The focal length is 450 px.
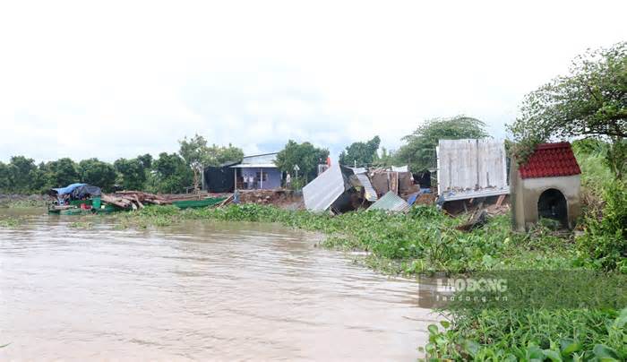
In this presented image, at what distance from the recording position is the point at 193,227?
1719 cm

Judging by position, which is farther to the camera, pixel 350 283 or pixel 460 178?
pixel 460 178

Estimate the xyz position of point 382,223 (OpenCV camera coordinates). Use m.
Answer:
(2.21, 1.37, 14.56)

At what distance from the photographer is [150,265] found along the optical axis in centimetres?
860

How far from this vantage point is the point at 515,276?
15.8 feet

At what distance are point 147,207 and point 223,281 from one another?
58.5 ft

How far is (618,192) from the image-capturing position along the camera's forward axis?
574cm

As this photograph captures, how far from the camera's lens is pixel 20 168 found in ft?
120

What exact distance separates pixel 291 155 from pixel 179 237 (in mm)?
21230

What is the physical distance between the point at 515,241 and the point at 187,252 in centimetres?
707

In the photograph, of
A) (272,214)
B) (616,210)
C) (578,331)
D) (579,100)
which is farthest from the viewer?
(272,214)

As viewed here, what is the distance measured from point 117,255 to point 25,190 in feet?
107

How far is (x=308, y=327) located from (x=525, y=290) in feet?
7.05

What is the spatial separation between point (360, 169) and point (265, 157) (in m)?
13.6

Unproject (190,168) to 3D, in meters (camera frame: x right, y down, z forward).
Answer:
(-9.91, -0.97, 36.41)

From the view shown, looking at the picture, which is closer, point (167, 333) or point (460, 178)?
point (167, 333)

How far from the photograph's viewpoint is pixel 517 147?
9.50m

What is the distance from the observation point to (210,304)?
18.7 ft

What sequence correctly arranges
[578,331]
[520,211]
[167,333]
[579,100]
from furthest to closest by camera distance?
[520,211] > [579,100] > [167,333] > [578,331]

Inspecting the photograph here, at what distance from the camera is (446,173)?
17.0 m

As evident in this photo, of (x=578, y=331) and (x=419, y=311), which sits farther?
(x=419, y=311)

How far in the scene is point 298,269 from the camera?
807 centimetres

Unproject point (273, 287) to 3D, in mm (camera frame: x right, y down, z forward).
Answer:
(-586, 1560, 6648)
